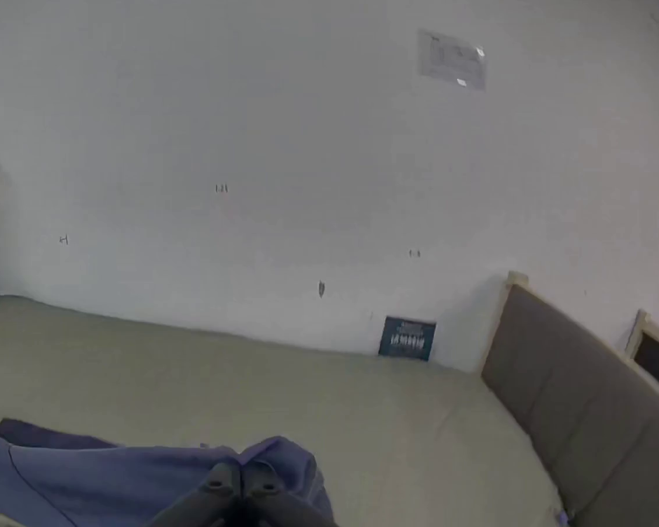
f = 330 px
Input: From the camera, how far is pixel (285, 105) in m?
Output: I'd estimate 0.933 m.
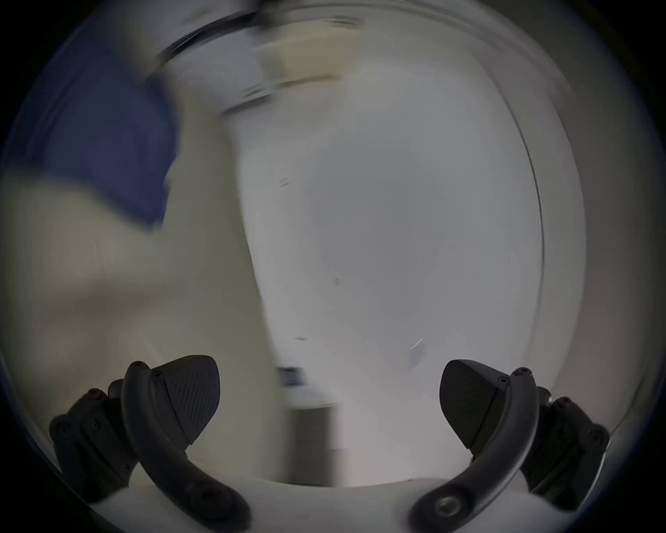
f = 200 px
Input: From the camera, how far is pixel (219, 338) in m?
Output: I'd estimate 0.605 m.
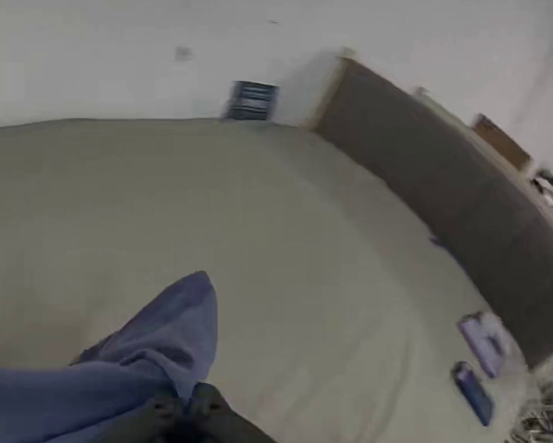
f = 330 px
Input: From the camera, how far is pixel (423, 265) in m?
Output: I'd estimate 0.806 m.
